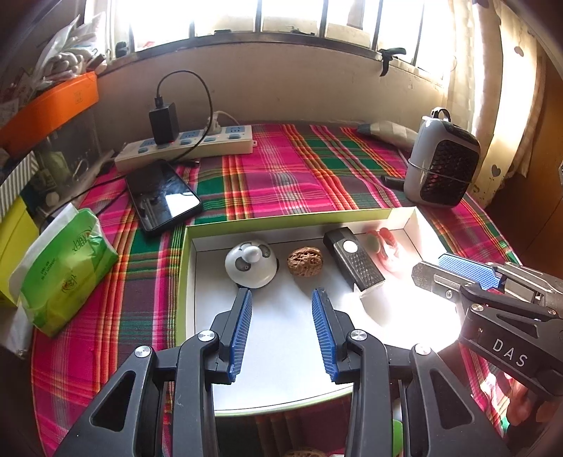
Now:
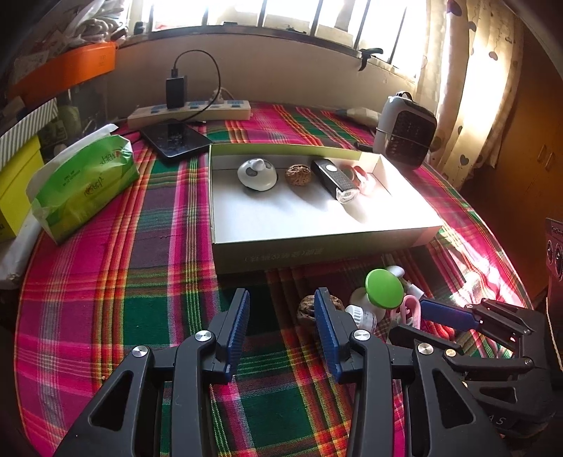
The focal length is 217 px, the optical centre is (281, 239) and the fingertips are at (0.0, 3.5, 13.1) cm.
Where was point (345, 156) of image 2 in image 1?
[370, 217]
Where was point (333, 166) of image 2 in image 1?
[352, 241]
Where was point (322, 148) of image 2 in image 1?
[339, 209]
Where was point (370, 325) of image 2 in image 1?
out of view
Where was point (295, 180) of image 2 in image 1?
[300, 274]
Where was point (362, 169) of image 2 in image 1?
[390, 233]
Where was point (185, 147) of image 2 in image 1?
[167, 212]
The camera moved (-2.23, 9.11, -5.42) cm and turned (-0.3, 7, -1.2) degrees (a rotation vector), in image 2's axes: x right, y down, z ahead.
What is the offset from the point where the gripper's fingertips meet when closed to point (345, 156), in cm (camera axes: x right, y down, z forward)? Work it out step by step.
Match in image 1: (370, 217)
Lens distortion: too large to triangulate
Depth ~ 27.1 cm
Right of the camera ~ 8.8 cm
Down from the camera ~ -11.2 cm
From the fingertips = (right, down, depth) - fingertips = (8.8, -11.2, 27.1) - (0.0, 3.5, 13.1) = (8.8, -14.7, 14.0) cm
Between the fingers? no
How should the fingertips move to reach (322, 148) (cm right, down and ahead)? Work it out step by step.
Match in image 1: (339, 209)
Lens distortion: too large to triangulate
Depth ~ 25.4 cm
Right of the camera ~ 5.2 cm
Down from the camera ~ -11.5 cm
From the fingertips = (right, down, depth) - fingertips = (5.2, -11.5, 25.4) - (0.0, 3.5, 13.1) = (5.2, -15.0, 12.3) cm
Between the fingers? no
